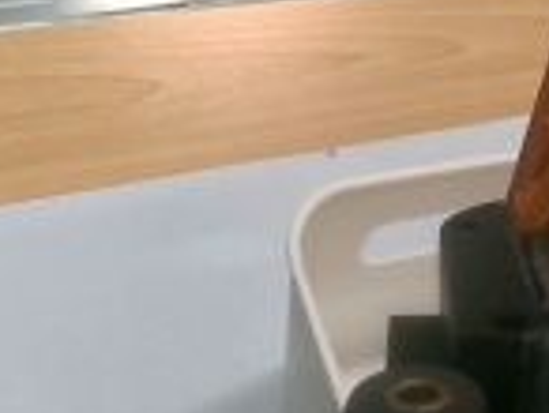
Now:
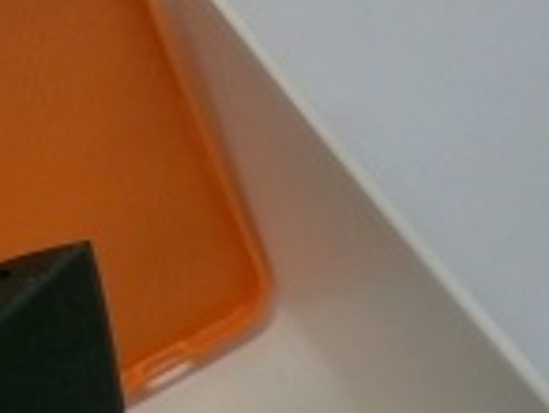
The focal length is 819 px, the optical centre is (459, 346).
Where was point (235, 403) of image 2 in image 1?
out of view
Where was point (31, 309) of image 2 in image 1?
on the gripper
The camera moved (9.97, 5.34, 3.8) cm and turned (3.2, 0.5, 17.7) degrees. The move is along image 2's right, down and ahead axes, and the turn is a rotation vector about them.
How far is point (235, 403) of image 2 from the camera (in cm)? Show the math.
Match in image 1: out of view, so can't triangulate
Depth ≈ 23.4 cm
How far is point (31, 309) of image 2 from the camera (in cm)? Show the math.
Match in image 1: it moves with the camera, so can't triangulate
Depth ≈ 7.5 cm
